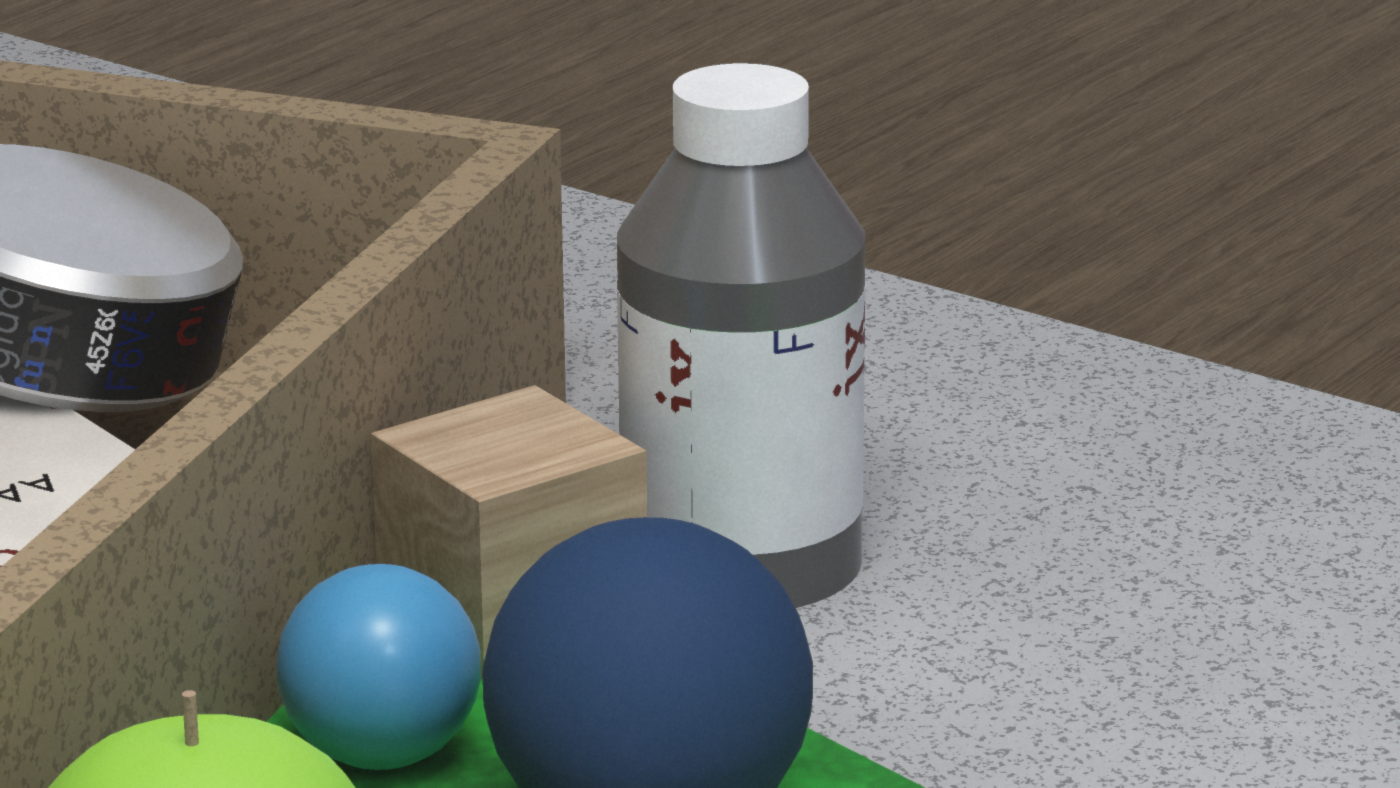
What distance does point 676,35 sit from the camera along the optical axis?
4.155 meters

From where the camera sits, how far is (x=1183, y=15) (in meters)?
4.201

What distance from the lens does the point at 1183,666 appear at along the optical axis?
0.926 m

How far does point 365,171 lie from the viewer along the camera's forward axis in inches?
40.56

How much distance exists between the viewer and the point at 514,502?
2.973 feet

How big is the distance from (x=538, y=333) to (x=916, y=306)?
129 millimetres

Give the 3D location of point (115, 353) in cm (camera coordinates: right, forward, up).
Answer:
(-13.5, 97.1, 0.9)

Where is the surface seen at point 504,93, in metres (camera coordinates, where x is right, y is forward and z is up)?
(-0.186, 4.005, 0.286)

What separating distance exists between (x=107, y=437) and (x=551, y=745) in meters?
0.187

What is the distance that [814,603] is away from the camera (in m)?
0.955

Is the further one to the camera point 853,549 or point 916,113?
point 916,113

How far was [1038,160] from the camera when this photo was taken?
12.580ft

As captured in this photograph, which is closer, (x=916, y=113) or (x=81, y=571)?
(x=81, y=571)

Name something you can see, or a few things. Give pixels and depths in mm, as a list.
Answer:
- bottle [748,332]: 922 mm

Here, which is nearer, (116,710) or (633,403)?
(116,710)

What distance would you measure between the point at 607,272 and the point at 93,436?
21.0 cm

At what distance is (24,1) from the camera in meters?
4.262

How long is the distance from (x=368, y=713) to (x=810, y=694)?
9.2 centimetres
